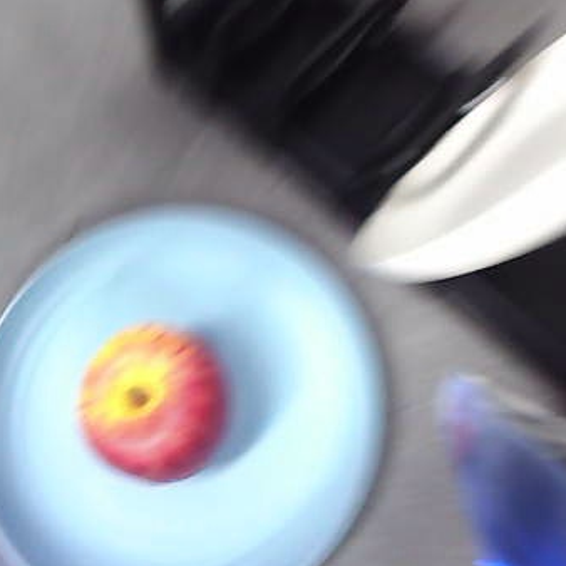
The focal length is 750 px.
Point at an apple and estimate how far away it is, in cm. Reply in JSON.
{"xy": [154, 392], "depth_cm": 32.6}
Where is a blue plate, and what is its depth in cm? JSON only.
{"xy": [121, 548], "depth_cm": 36.2}
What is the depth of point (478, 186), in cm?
27.3
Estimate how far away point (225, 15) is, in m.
0.41
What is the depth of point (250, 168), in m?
0.44
